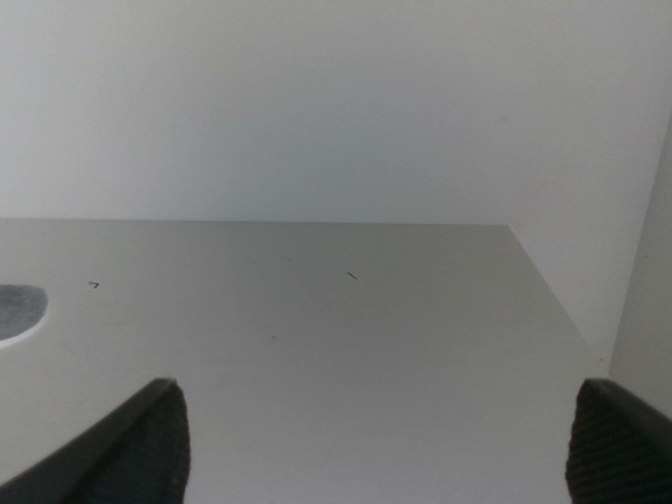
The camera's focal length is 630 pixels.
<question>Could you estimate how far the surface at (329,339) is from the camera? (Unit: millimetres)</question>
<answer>469 mm</answer>
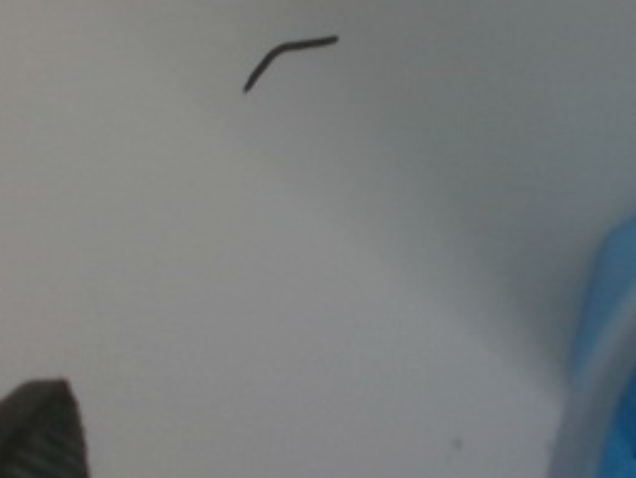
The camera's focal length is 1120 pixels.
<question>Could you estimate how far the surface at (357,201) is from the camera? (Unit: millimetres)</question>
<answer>168 mm</answer>
